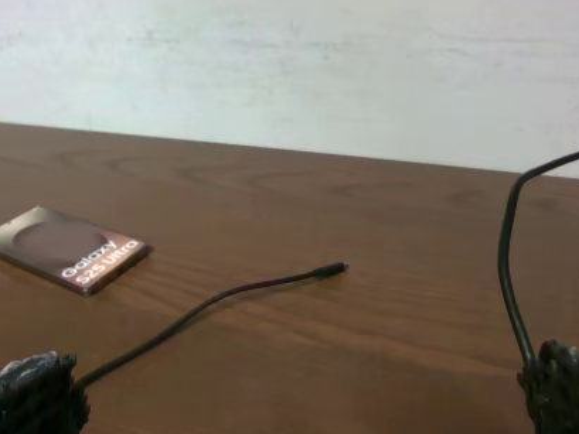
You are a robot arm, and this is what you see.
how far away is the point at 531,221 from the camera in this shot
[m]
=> Roughly 0.457 m
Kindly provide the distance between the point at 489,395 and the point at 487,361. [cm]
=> Roughly 2.9 cm
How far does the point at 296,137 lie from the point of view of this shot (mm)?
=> Roughly 622 mm
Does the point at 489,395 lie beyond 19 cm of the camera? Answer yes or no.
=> Yes
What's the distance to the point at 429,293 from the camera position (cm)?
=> Roughly 36.9 cm
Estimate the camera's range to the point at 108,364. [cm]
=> Roughly 31.6 cm
